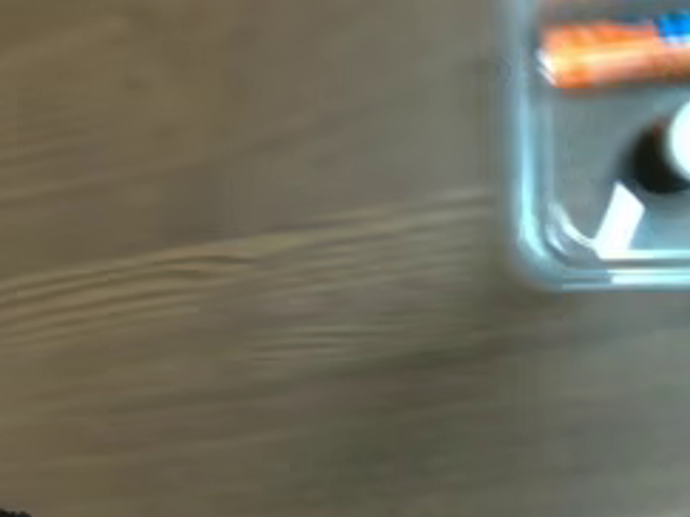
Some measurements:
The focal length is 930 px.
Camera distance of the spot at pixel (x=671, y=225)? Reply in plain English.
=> That's 414 mm.
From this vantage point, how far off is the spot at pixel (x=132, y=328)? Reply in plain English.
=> 479 mm, roughly.
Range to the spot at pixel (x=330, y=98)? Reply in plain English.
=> 455 mm, roughly.
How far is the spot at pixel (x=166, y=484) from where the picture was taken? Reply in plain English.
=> Its depth is about 474 mm.
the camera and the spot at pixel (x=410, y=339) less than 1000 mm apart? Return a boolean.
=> true
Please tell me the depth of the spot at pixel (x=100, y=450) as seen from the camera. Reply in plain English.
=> The camera is 483 mm from the spot at pixel (x=100, y=450).
